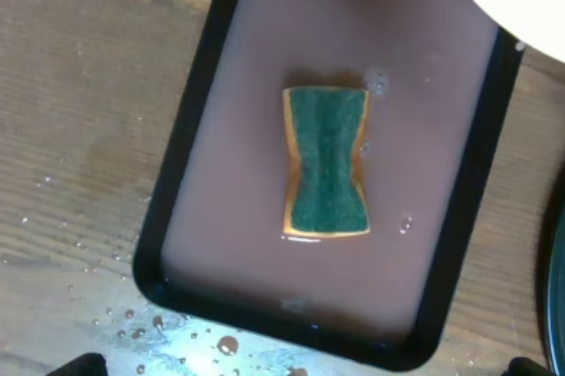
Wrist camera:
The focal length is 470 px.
Is the green sponge wider than 9 cm in width? no
For the black tray at (399, 358) to reach the location of the green sponge at (326, 109), what distances along the camera's left/right, up/down and forward/back are needed? left: 5.1 cm, up: 16.0 cm, back: 3.0 cm
